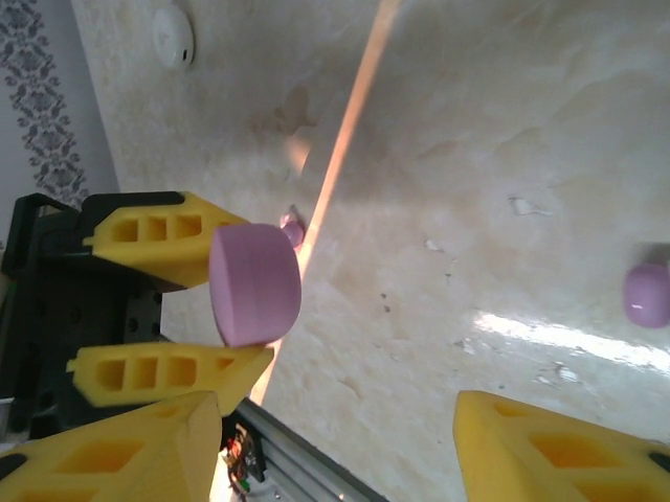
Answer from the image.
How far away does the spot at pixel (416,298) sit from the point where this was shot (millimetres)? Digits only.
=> 226
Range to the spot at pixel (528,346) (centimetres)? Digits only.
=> 18.1
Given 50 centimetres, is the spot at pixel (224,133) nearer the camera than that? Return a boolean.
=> True
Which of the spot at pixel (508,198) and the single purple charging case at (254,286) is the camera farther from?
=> spot at pixel (508,198)
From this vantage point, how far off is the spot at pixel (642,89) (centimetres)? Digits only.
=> 12.8
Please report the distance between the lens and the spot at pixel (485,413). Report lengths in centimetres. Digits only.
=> 7.7
